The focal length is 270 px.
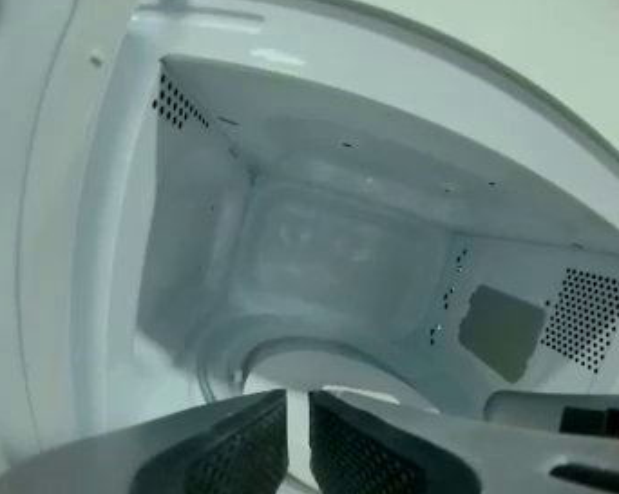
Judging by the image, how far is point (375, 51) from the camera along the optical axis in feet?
0.265

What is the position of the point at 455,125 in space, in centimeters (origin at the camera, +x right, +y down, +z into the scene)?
(5.0, -4.2, 8.5)

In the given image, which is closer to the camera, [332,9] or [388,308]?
[332,9]

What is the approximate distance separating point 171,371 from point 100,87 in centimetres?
18.1

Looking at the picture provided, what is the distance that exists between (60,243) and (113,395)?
0.079 m

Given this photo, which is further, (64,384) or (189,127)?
(189,127)

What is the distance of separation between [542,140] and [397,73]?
64 millimetres

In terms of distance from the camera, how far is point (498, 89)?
8.4 cm

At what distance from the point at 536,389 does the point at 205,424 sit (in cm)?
24.4

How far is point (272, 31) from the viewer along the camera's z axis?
7.9 centimetres

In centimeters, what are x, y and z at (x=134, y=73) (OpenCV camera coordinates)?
(-5.8, -6.0, 7.4)

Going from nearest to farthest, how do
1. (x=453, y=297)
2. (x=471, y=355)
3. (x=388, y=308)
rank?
(x=471, y=355), (x=453, y=297), (x=388, y=308)

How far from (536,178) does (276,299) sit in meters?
0.323

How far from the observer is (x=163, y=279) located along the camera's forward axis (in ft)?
0.620

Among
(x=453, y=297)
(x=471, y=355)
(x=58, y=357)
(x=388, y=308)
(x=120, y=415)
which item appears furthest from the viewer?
(x=388, y=308)

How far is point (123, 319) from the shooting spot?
0.104m

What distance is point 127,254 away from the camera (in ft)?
0.319

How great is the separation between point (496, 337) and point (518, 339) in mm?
28

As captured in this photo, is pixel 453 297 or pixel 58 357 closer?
pixel 58 357

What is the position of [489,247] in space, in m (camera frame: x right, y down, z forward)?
(0.210, -0.002, 0.288)

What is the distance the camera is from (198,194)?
0.202m

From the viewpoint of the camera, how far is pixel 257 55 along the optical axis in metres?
0.080

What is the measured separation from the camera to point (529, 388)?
0.176 m
